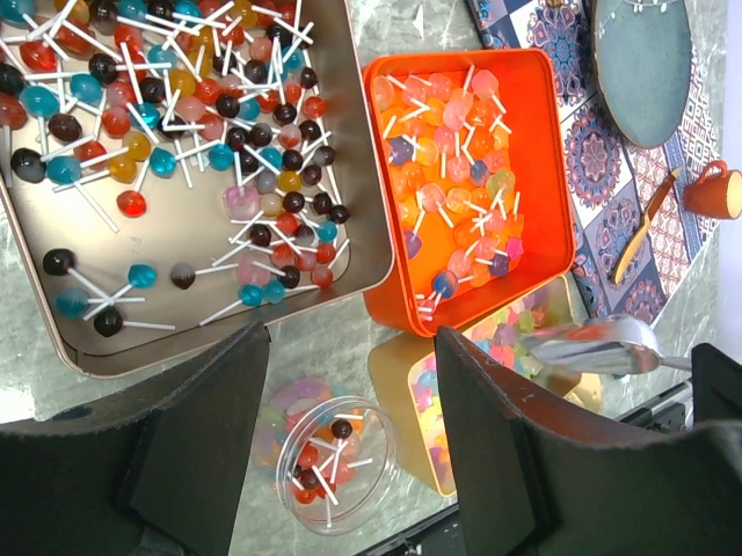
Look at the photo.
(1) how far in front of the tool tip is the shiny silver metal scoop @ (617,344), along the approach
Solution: Around 10.5cm to go.
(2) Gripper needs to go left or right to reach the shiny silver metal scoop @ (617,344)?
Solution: Confirmed: right.
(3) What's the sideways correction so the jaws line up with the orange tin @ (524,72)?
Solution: Around 12.9cm right.
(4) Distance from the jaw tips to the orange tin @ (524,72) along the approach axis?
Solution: About 28.7cm.
